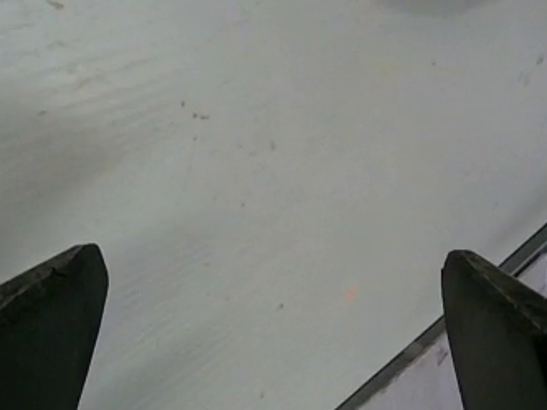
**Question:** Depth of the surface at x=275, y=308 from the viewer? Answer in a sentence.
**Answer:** From where the picture was taken, the surface at x=275, y=308 is about 10.0in away.

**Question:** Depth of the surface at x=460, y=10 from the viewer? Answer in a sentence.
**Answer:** From where the picture was taken, the surface at x=460, y=10 is about 11.2in away.

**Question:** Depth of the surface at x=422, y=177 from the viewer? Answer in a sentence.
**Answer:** From where the picture was taken, the surface at x=422, y=177 is about 11.7in away.

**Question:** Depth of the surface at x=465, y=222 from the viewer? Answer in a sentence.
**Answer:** From where the picture was taken, the surface at x=465, y=222 is about 13.1in away.

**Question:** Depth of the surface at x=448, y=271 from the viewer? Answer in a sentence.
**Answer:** From where the picture was taken, the surface at x=448, y=271 is about 5.6in away.

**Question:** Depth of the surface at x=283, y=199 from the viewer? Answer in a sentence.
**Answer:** From where the picture was taken, the surface at x=283, y=199 is about 9.5in away.

